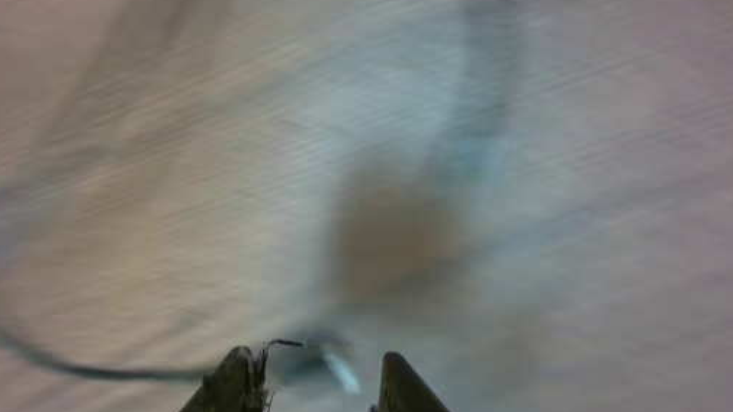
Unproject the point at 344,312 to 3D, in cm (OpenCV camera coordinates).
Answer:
(-1.0, 4.9, 21.7)

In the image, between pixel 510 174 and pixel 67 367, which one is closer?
pixel 510 174

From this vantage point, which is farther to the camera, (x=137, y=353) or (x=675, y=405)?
(x=137, y=353)

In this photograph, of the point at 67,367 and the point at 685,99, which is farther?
the point at 67,367

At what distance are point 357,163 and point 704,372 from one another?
168mm

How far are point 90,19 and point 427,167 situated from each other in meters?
0.18

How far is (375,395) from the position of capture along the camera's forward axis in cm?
21.7

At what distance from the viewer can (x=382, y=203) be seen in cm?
21.4

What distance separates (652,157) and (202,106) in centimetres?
19.9

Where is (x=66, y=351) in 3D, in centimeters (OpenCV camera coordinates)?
(-15.5, 7.5, 23.0)

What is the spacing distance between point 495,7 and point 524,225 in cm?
9.5

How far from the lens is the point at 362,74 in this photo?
21.3cm

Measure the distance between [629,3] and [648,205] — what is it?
8.4 cm

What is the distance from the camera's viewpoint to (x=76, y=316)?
22.9 centimetres

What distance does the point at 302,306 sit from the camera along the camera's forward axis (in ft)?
0.72

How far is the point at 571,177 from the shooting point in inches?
8.14

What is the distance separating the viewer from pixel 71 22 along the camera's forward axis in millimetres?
224

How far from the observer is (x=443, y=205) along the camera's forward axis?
21.2cm

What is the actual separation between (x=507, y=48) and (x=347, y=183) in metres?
0.09

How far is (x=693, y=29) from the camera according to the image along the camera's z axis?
0.20 metres

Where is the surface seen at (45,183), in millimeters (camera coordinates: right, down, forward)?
(-165, -12, 228)
